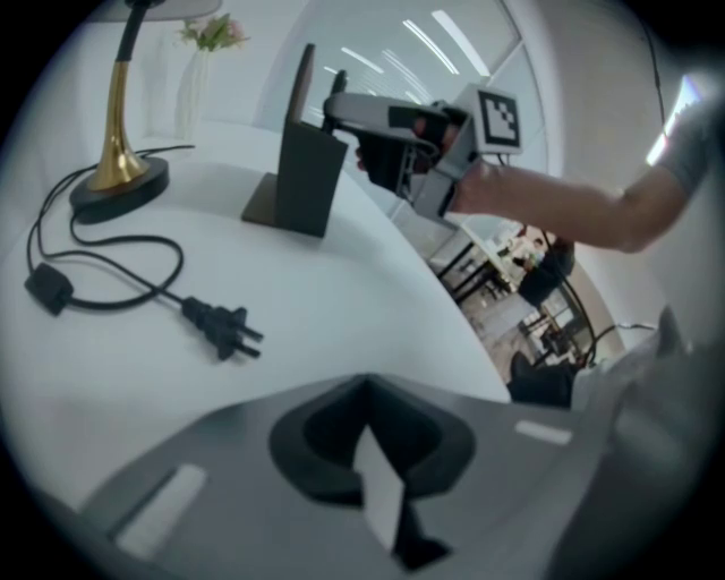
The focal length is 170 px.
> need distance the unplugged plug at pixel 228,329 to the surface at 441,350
0.185m
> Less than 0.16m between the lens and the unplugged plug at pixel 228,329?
yes
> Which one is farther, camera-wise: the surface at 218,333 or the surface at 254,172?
the surface at 254,172
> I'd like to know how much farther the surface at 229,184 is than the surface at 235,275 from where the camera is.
0.063m
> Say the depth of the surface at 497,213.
0.160m
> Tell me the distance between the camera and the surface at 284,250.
0.151m
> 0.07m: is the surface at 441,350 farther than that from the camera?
yes
